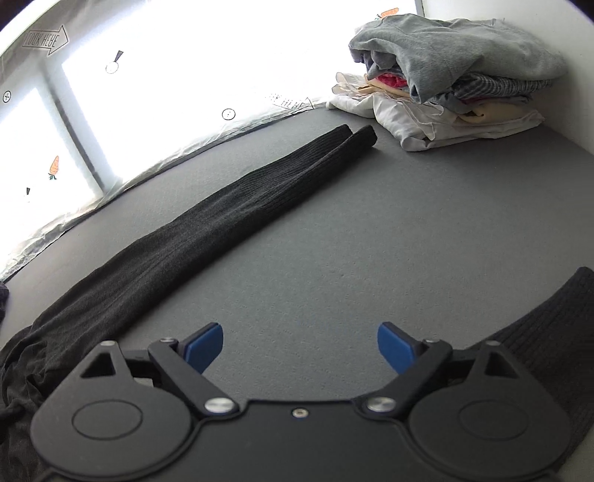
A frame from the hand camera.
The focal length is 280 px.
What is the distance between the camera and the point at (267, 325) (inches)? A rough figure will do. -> Approx. 8 inches.
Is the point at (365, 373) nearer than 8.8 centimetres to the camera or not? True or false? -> False.
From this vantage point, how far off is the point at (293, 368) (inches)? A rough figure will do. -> Approx. 7 inches.
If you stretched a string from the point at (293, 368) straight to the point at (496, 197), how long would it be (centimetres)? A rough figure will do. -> Approx. 26 centimetres.
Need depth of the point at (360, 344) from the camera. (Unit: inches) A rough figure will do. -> Approx. 7 inches.
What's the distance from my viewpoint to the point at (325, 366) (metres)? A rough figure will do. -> Approx. 0.17 metres.
